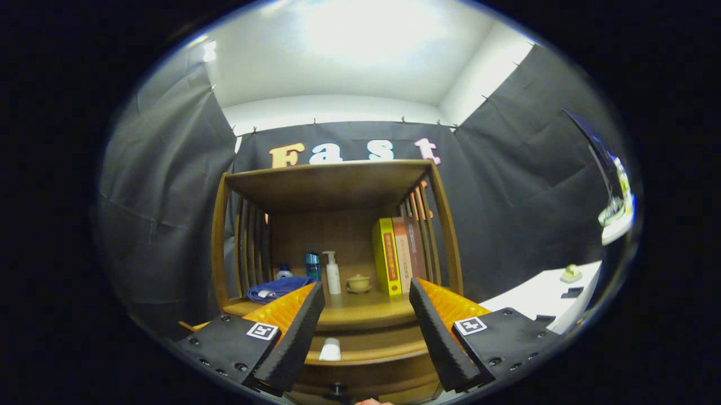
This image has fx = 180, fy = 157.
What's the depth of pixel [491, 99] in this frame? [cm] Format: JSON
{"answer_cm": 108.1}

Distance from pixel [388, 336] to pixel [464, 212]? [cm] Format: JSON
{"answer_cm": 115.3}

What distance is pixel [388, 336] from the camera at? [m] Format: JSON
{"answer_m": 0.287}

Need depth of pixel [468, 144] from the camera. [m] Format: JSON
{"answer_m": 1.443}

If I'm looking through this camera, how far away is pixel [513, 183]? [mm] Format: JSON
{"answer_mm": 1038}

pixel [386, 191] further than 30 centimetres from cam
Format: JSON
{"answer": true}

